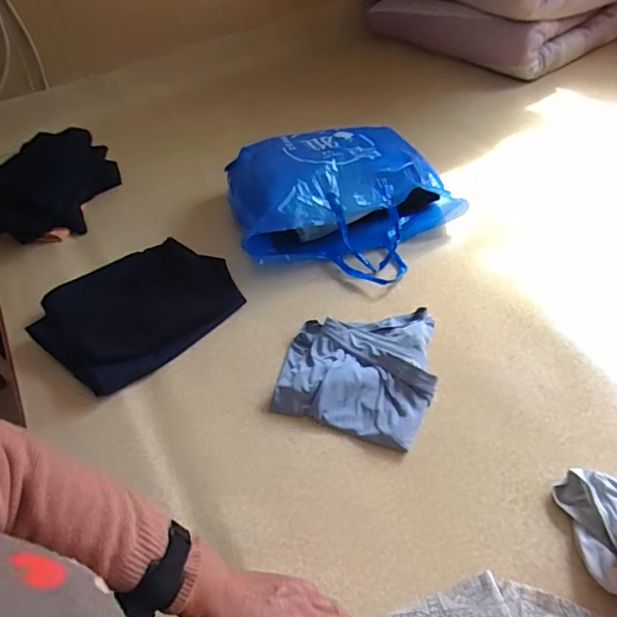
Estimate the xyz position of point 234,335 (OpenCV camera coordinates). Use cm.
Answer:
(-12.4, 4.5, 83.5)

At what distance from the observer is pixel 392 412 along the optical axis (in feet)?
2.245

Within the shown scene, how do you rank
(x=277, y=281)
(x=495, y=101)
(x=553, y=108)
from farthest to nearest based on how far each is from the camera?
1. (x=495, y=101)
2. (x=553, y=108)
3. (x=277, y=281)

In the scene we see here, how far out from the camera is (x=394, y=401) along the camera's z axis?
2.277 ft

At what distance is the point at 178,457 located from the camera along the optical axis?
2.243 ft

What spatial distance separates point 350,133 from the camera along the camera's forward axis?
104.4cm

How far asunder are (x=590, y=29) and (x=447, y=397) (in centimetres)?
126.0

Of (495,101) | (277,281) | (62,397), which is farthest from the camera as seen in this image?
(495,101)

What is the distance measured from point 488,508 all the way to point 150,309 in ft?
1.896

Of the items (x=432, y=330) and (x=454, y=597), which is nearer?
(x=454, y=597)

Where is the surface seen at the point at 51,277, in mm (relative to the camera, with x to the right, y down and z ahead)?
(-558, -67, 1078)

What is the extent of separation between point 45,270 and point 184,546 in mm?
843

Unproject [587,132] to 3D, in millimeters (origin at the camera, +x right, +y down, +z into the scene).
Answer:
(619, -391, 1102)

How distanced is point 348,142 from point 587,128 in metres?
0.556

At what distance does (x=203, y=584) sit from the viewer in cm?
43.4

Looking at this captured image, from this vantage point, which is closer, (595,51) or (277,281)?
(277,281)

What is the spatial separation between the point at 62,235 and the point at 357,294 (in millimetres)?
647

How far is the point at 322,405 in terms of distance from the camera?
69.7cm

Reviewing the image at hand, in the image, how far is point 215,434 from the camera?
70.4cm

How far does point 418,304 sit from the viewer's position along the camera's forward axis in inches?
33.02

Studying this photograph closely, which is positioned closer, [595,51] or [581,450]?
[581,450]

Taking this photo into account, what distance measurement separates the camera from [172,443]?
0.698m

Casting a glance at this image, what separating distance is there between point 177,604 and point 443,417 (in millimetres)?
412
